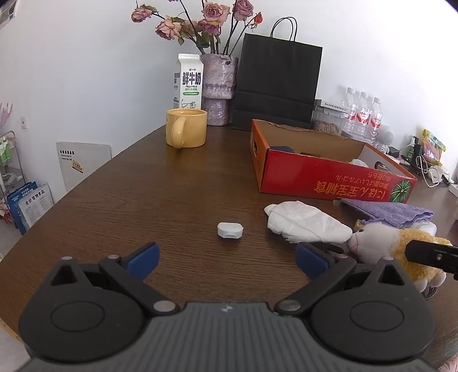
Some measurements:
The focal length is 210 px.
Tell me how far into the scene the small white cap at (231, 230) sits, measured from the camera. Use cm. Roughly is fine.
Approx. 22 centimeters
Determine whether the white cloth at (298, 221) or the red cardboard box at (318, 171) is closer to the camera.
The white cloth
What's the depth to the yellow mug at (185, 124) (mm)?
Approx. 435 millimeters
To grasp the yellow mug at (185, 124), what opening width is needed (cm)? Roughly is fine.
Approx. 9 centimeters
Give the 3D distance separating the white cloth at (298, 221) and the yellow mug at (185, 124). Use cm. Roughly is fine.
Approx. 32 centimeters
